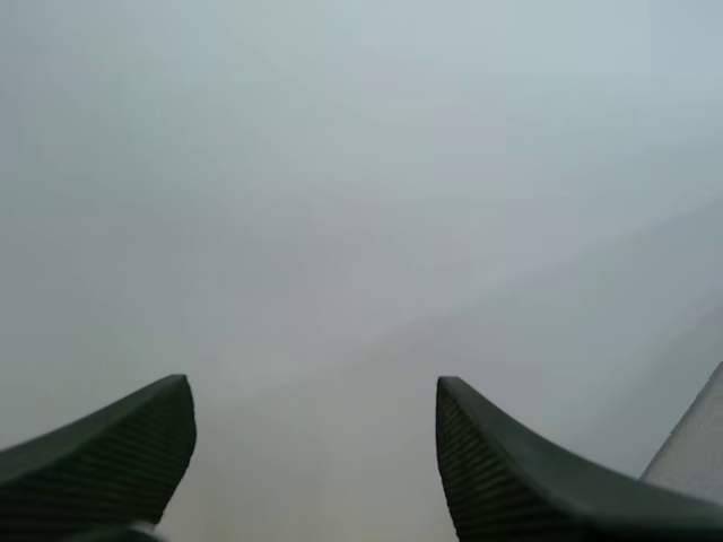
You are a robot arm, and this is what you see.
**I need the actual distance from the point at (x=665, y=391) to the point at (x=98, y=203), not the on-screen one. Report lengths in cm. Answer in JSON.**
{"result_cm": 51.3}

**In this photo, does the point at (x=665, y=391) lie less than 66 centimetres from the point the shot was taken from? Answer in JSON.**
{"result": true}

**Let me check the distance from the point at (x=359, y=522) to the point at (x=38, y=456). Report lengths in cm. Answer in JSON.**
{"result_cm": 47.2}

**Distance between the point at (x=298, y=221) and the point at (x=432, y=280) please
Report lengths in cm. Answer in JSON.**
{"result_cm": 11.2}

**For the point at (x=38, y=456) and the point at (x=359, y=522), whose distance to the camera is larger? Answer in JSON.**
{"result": "point at (x=359, y=522)"}

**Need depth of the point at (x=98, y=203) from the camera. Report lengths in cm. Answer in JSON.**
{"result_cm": 30.6}

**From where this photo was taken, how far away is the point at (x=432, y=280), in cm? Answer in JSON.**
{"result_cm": 34.3}

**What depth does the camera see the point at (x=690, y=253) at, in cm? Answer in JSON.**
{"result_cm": 34.7}

